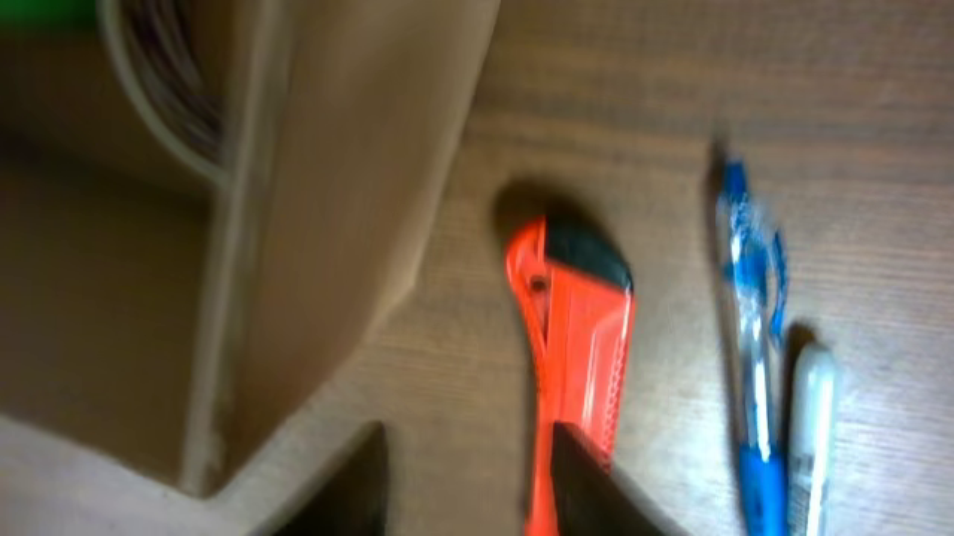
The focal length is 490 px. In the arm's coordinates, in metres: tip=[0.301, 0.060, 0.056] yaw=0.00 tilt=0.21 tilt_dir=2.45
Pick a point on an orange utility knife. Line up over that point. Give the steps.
Orange utility knife: at (568, 273)
Where the gripper would land: (508, 310)
Error right in the image ≈ 0.018 m
Error up in the image ≈ 0.019 m
Image right, in the arm's axes = (cos(yaw), sin(yaw)) = (cos(0.00), sin(0.00)) = (1.000, 0.000)
Image up, in the arm's axes = (-sin(yaw), cos(yaw)) = (0.000, 1.000)
Move = error right * image right + error up * image up = 0.018 * (1.000, 0.000) + 0.019 * (0.000, 1.000) = (0.018, 0.019) m
Target = tip + move = (0.301, 0.060) + (0.018, 0.019) = (0.319, 0.079) m
Length of the move = sqrt(0.018^2 + 0.019^2) = 0.026 m
Already lined up (within 0.02 m)? 0.026 >= 0.02, so no
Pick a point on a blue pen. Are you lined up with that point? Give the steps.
Blue pen: at (753, 253)
Where the gripper would land: (508, 310)
Error right in the image ≈ 0.069 m
Error up in the image ≈ 0.025 m
Image right, in the arm's axes = (cos(yaw), sin(yaw)) = (cos(0.00), sin(0.00)) = (1.000, 0.000)
Image up, in the arm's axes = (-sin(yaw), cos(yaw)) = (0.000, 1.000)
Move = error right * image right + error up * image up = 0.069 * (1.000, 0.000) + 0.025 * (0.000, 1.000) = (0.069, 0.025) m
Target = tip + move = (0.301, 0.060) + (0.069, 0.025) = (0.370, 0.085) m
Length of the move = sqrt(0.069^2 + 0.025^2) = 0.073 m
Lined up (within 0.02 m)? 0.073 >= 0.02, so no
